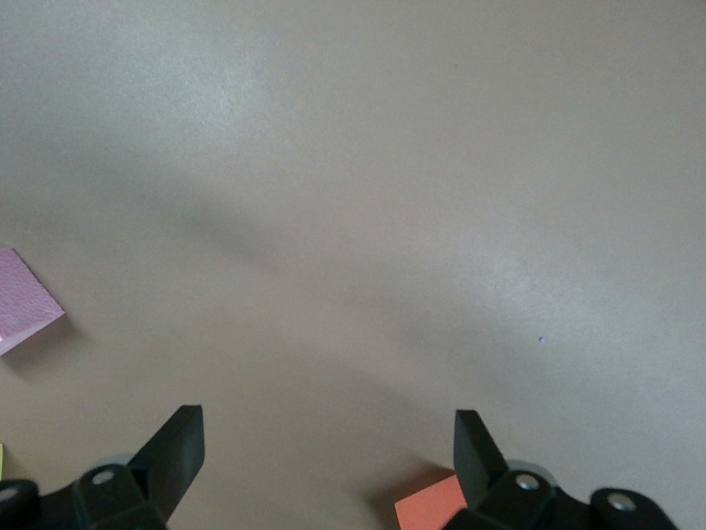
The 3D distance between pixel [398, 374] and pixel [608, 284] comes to 180 millimeters.
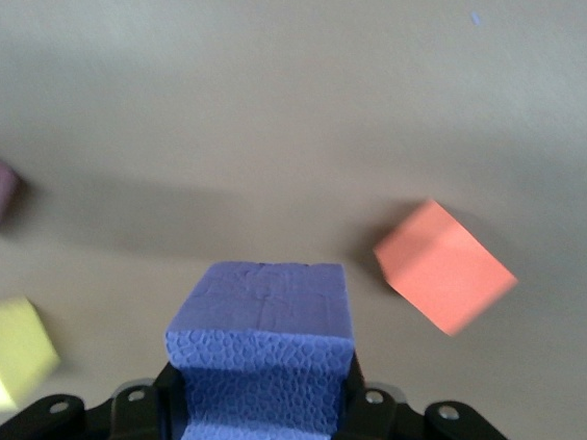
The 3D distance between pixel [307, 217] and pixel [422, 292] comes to 105 millimeters.
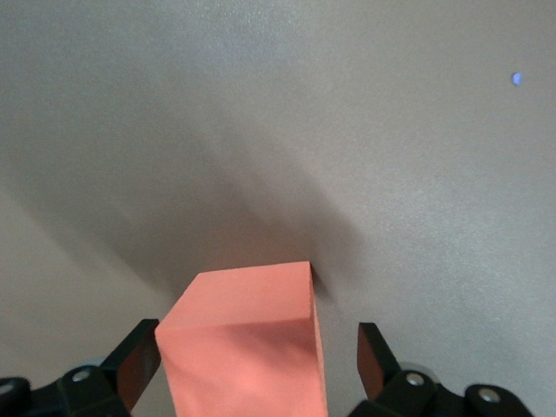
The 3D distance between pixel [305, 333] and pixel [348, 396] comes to 101 millimeters.
